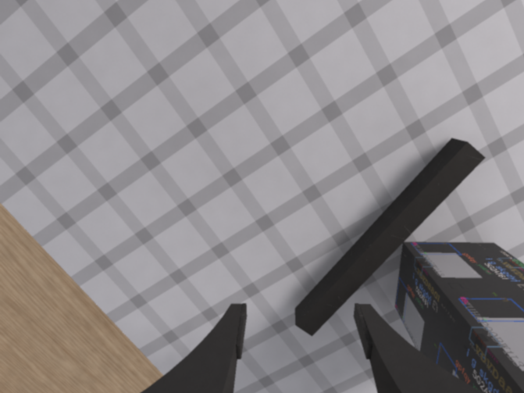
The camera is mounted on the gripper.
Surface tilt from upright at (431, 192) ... 90 degrees
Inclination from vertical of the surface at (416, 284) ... 0 degrees
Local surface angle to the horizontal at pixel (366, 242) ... 89 degrees
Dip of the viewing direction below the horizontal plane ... 73 degrees
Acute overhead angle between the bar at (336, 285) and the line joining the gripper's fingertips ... 53 degrees
